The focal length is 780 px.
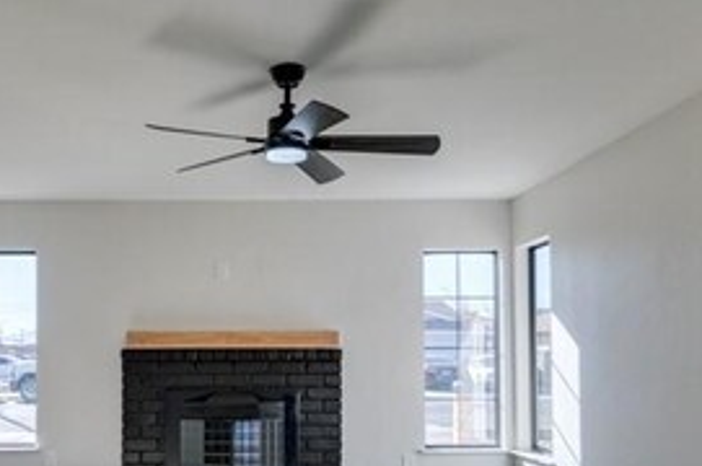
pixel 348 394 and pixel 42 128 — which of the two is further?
pixel 348 394

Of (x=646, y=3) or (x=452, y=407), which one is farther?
(x=452, y=407)

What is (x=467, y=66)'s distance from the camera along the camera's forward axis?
131 inches

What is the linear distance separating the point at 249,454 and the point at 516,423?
6.34ft

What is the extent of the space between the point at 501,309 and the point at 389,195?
3.89ft

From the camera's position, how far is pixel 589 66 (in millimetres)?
3385

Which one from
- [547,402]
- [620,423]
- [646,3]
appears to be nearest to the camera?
[646,3]

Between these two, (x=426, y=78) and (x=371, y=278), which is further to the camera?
(x=371, y=278)

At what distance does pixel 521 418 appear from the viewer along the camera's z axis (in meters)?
5.71

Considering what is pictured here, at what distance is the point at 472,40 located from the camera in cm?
306

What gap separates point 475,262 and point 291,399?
1714mm

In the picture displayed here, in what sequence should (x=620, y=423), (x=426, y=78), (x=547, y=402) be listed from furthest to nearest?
(x=547, y=402) > (x=620, y=423) > (x=426, y=78)

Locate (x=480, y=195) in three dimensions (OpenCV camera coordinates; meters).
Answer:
(0.88, -0.23, 5.85)

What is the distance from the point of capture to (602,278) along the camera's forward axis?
4553 millimetres

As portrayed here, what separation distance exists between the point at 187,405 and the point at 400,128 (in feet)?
8.36

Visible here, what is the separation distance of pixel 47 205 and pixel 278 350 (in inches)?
78.0

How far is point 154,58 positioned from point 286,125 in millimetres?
562

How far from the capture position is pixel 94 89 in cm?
328

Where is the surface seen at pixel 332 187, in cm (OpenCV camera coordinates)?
(-15, -28, 539)

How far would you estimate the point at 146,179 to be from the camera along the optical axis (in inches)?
194

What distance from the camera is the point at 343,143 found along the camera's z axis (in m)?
3.28

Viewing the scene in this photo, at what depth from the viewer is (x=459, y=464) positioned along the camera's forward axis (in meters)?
5.68

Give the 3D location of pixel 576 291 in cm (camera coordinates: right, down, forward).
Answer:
(129, 37, 485)
